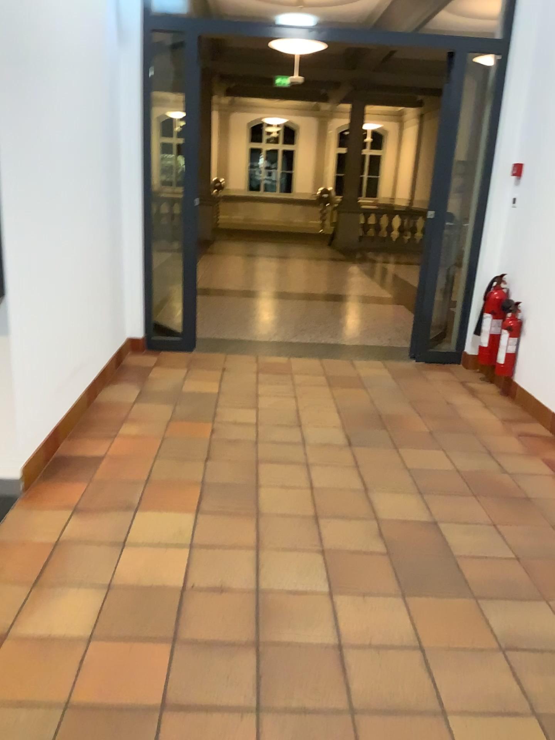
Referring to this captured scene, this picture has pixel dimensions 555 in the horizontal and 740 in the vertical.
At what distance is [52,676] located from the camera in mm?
1692

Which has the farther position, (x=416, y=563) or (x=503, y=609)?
(x=416, y=563)

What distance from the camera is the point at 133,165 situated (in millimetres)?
4461

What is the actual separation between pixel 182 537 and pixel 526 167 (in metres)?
3.41

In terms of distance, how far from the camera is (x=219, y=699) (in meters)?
1.66

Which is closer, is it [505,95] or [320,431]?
[320,431]

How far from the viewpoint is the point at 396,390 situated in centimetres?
426

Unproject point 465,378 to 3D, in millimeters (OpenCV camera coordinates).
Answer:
(1407, 125, 4586)

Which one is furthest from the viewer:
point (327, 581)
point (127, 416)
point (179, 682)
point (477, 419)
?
point (477, 419)

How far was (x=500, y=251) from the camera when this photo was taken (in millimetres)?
4500

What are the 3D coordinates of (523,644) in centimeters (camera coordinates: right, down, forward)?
(77, 89, 193)

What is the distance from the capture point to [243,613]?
200cm

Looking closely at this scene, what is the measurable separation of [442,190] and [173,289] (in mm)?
2196

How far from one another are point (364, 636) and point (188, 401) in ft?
7.07

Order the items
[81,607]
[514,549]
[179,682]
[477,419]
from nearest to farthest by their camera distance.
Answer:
[179,682] < [81,607] < [514,549] < [477,419]

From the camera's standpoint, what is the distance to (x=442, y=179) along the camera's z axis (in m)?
4.62

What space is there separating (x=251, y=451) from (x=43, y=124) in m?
1.81

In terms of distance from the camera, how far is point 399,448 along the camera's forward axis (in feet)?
10.9

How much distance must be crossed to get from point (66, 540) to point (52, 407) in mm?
884

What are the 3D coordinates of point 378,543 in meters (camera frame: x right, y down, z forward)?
(0.40, 0.71, 2.42)

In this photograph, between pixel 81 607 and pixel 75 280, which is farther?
pixel 75 280

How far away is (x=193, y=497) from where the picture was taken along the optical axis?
269cm

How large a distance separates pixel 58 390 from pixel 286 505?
1307mm
